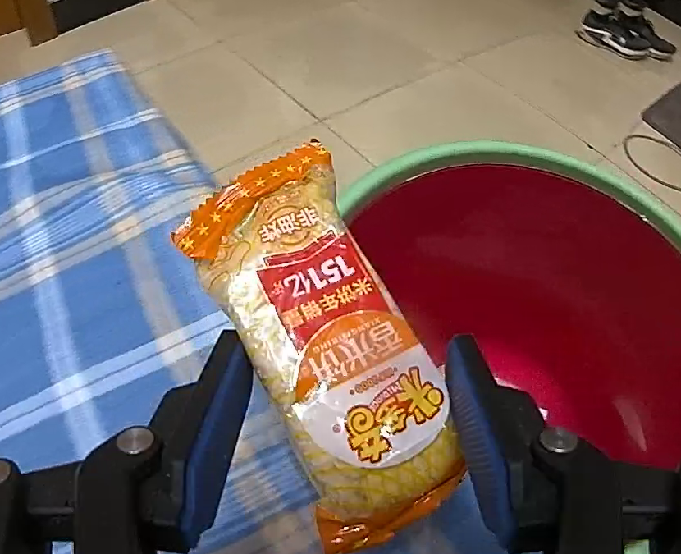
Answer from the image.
<question>distance from camera to the surface at column 98, row 536?
[A] 5.8 cm
[B] 8.7 cm</question>
<answer>A</answer>
<question>Which one's nearer, the surface at column 184, row 240 or the surface at column 226, row 21?
[A] the surface at column 184, row 240
[B] the surface at column 226, row 21</question>
<answer>A</answer>
<question>From the surface at column 493, row 392, how far is the surface at column 528, row 131?
[A] 76.0 cm
[B] 118.8 cm</question>
<answer>B</answer>
<question>What's the camera's distance to the surface at column 528, row 131?
[A] 113.7 cm
[B] 75.8 cm</question>
<answer>A</answer>
<question>what is distance of the surface at column 323, row 98 to the camera
[A] 46.3 cm
[B] 118.3 cm
[C] 189.1 cm
[D] 74.1 cm</question>
<answer>B</answer>
<question>Find the depth of the surface at column 264, row 362.
[A] 11.0 cm
[B] 6.9 cm</question>
<answer>A</answer>
<question>What's the length of the vector from the surface at column 184, row 240 to the surface at column 323, row 98?
[A] 259.8 cm
[B] 114.0 cm
[C] 172.1 cm</question>
<answer>B</answer>
<question>i need the depth for the surface at column 493, row 392
[A] 2.4 cm
[B] 3.7 cm
[C] 5.9 cm
[D] 9.4 cm</question>
<answer>D</answer>
